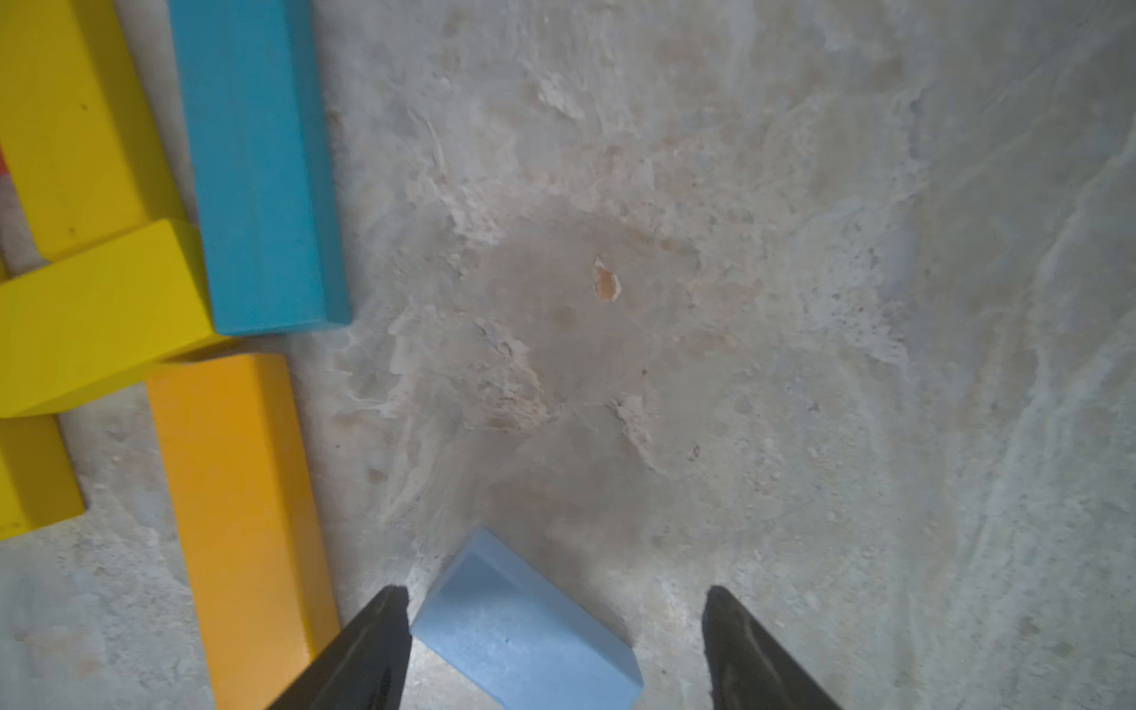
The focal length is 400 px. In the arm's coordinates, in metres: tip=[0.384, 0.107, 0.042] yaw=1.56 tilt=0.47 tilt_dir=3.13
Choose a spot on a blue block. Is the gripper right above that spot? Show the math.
Blue block: pixel (242, 42)
Where the gripper would land: (553, 552)
Error right in the image ≈ -0.079 m
Error up in the image ≈ 0.130 m
Image right, in the arm's axes = (cos(yaw), sin(yaw)) = (cos(1.56), sin(1.56)) = (0.011, 1.000)
Image up, in the arm's axes = (-sin(yaw), cos(yaw)) = (-1.000, 0.011)
Move = error right × image right + error up × image up = -0.079 × (0.011, 1.000) + 0.130 × (-1.000, 0.011) = (-0.131, -0.078) m
Goal = tip + move = (0.384, 0.107) + (-0.131, -0.078) = (0.253, 0.029) m
Distance to move = √((-0.131)² + (-0.078)²) = 0.152 m
Lined up (within 0.02 m)? 0.152 ≥ 0.02, so no
